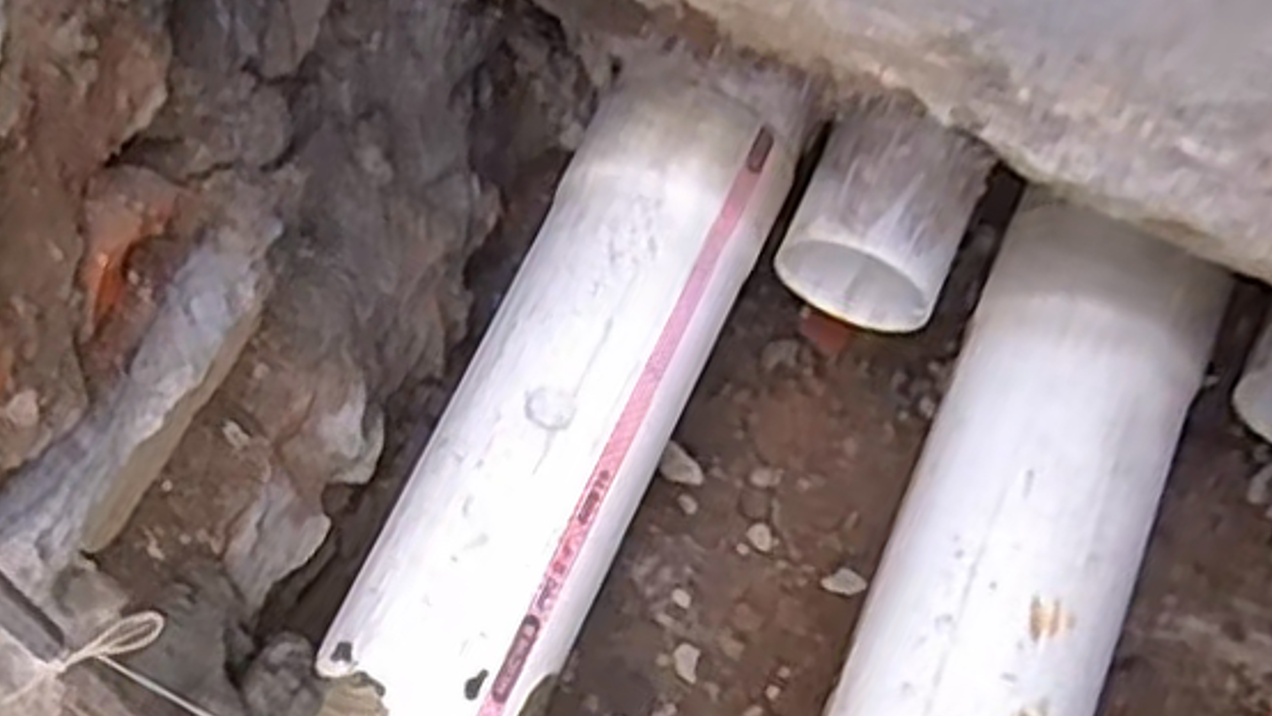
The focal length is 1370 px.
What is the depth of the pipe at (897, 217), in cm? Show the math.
Edge pixels: (928, 114), (836, 322)
Actual span ≈ 12.8 cm
Apparent span = sqrt((928 - 836)^2 + (322 - 114)^2) = 227 px
Distance = focal length * actual span / apparent span = 1370 * 12.8 / 227 = 77.3 cm
